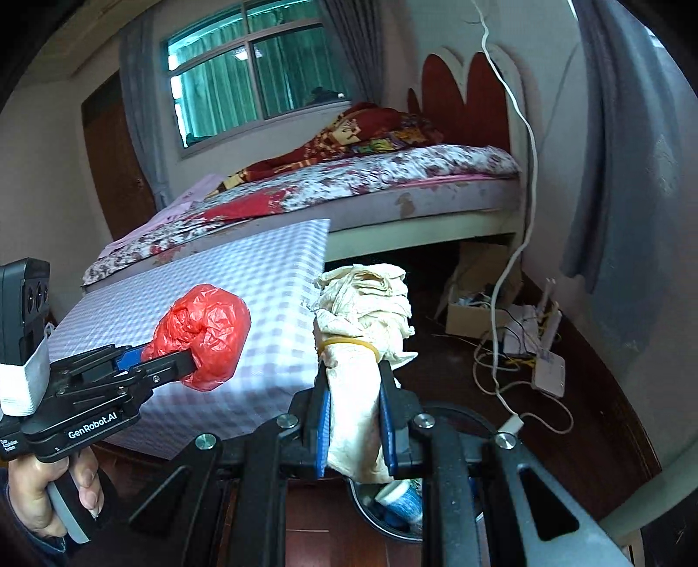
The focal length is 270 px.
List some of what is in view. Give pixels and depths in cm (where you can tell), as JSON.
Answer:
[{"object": "white cable", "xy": [534, 182]}, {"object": "flowered red-and-white quilt", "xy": [349, 182], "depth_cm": 73.6}, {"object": "scalloped red headboard", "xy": [471, 100], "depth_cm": 82.1}, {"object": "open cardboard box", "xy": [475, 305], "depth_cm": 79.6}, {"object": "dark wooden floor", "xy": [457, 375], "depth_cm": 71.8}, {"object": "white router", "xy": [551, 371], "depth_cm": 58.7}]

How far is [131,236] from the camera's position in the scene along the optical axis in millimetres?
1039

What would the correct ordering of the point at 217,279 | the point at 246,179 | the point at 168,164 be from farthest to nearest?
the point at 168,164
the point at 246,179
the point at 217,279

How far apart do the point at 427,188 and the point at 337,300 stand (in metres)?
0.734

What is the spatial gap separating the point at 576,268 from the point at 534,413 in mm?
381

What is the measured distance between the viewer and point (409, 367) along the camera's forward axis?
2.583 feet

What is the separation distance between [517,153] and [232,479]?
3.371 feet

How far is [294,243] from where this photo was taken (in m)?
0.569

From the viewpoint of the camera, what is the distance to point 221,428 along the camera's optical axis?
0.305 m

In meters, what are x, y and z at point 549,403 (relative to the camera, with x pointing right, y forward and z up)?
(0.538, 0.544, -0.281)

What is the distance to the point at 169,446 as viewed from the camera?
1.167ft

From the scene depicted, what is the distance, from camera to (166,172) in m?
1.811

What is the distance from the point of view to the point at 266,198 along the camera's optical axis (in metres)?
0.767

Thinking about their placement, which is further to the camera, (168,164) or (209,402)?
(168,164)

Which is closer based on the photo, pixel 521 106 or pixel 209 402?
pixel 209 402

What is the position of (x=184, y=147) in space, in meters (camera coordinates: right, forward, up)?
(-1.504, 1.779, 1.377)

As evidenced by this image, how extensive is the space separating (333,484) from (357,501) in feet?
0.906

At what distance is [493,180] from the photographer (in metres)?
0.720
